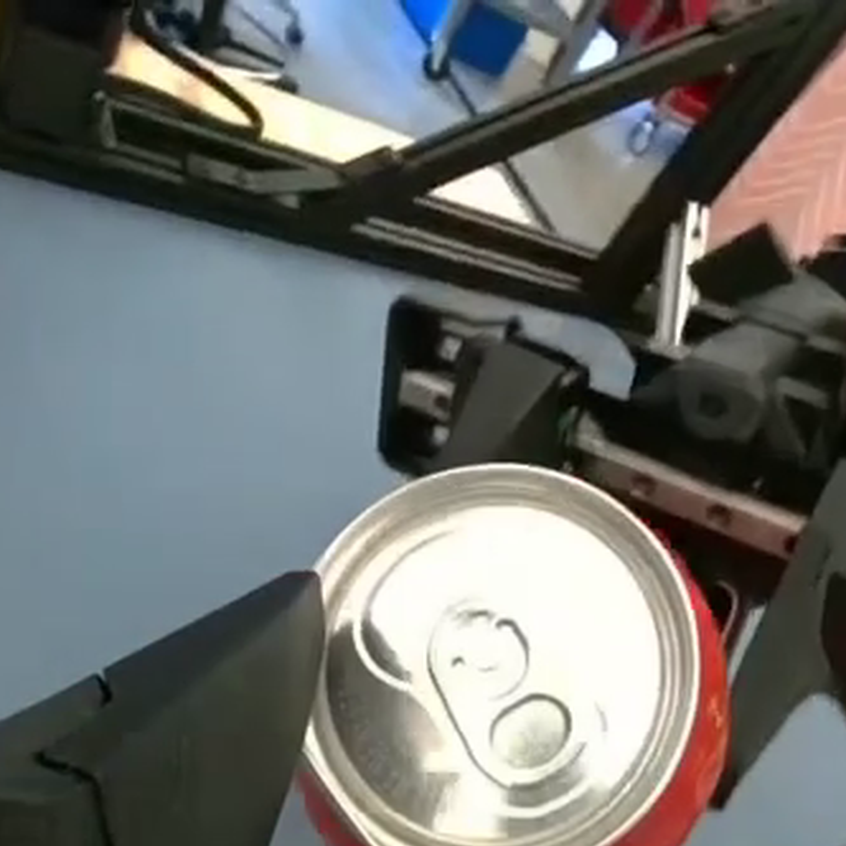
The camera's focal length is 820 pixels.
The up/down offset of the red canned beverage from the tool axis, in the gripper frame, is 1.5 centimetres down.
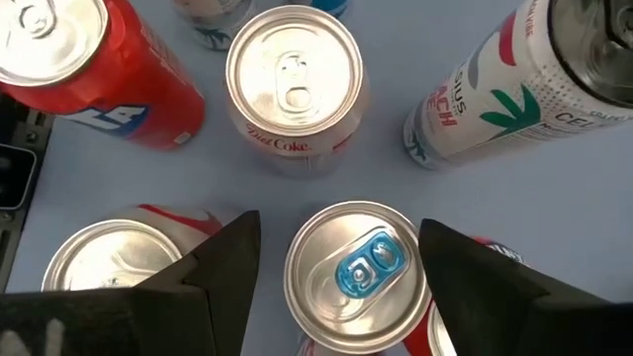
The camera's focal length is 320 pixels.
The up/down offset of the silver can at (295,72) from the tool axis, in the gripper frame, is 5.0 centimetres up.
